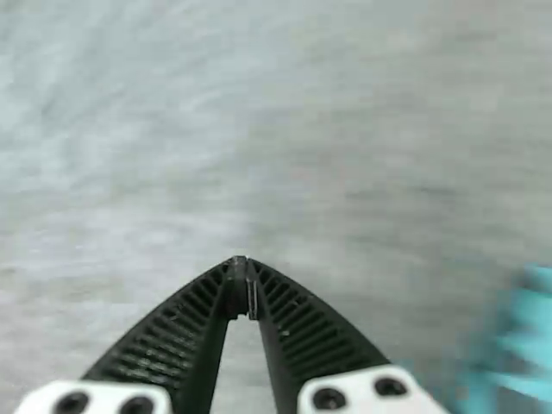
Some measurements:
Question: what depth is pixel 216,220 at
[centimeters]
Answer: approximately 13.2cm

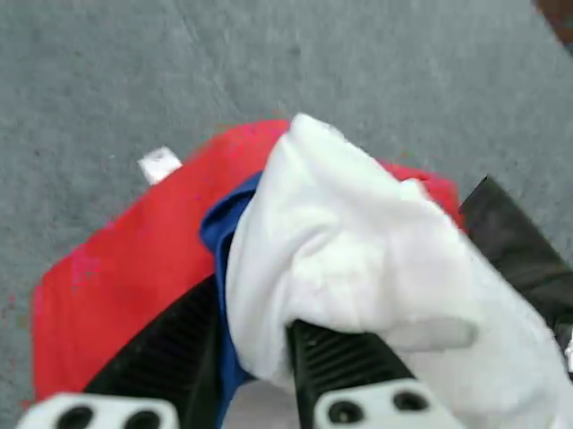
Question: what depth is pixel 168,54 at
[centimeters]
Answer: approximately 30.0cm

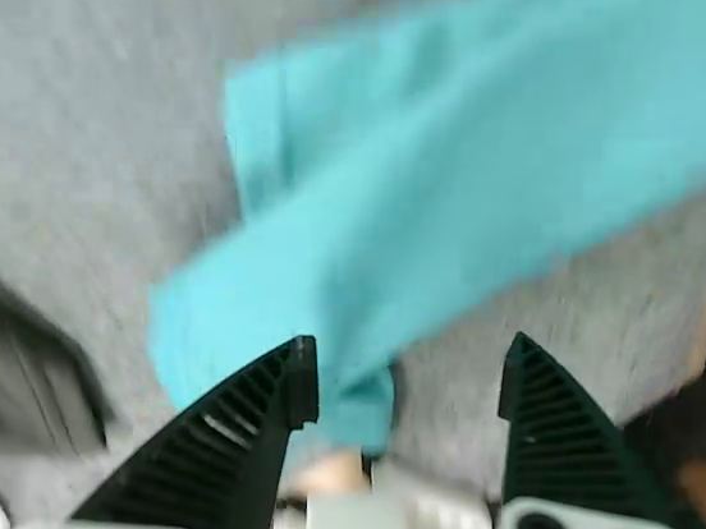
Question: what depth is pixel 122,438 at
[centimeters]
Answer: approximately 26.4cm

